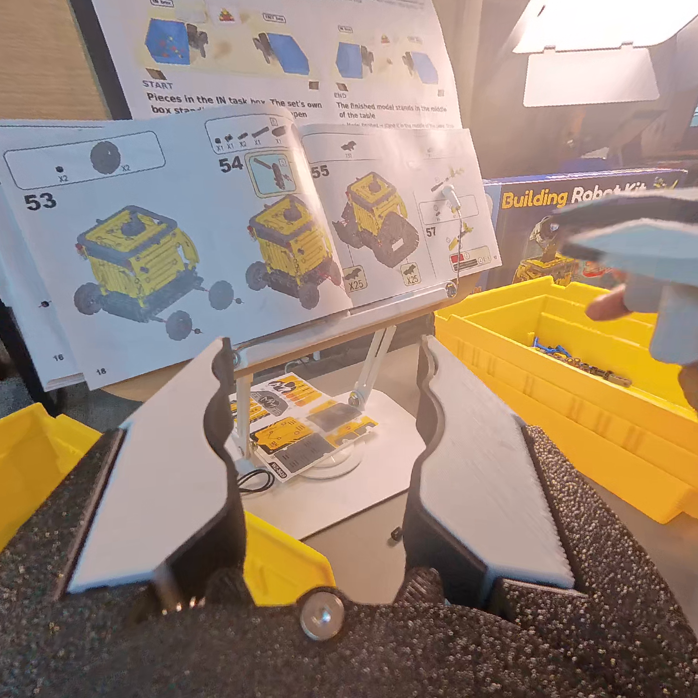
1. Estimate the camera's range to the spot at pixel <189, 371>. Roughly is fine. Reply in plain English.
It's 109 millimeters away.
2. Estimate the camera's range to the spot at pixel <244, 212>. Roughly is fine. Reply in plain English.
It's 221 millimeters away.
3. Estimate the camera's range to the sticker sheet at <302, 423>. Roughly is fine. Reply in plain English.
It's 409 millimeters away.
